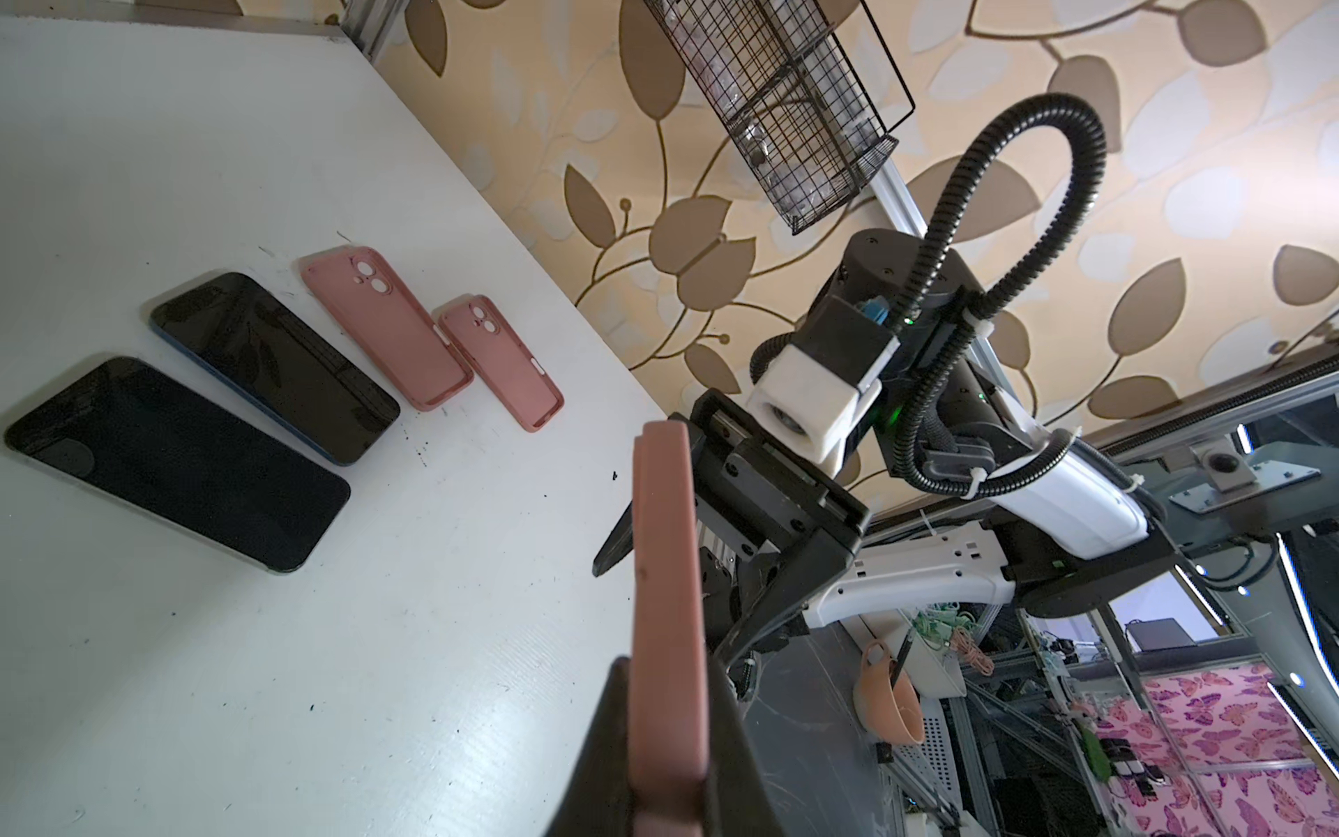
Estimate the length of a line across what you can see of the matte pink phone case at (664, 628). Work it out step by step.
Real span ≈ 1.1 cm
Edges: (633, 628), (703, 628)
Span in pixels = 703 - 633 = 70 px
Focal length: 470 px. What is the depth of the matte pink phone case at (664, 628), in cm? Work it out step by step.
Depth = focal length * real span / span in pixels = 470 * 1.1 / 70 = 7.4 cm
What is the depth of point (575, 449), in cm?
55.1
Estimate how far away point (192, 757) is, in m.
0.242
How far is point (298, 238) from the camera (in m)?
0.405
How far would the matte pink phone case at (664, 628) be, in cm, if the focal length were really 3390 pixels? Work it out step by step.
Depth = focal length * real span / span in pixels = 3390 * 1.1 / 70 = 53.3 cm
